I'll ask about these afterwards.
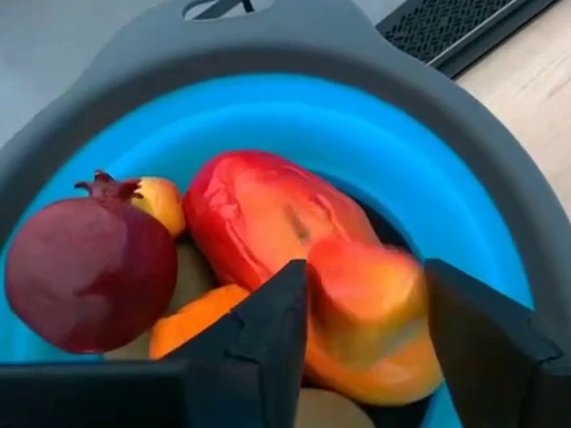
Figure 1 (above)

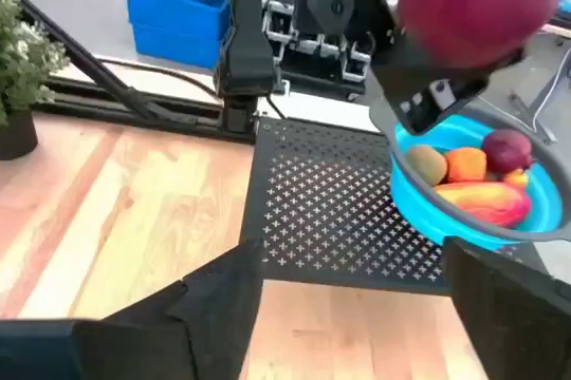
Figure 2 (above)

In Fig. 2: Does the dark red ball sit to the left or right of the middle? right
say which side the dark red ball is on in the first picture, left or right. left
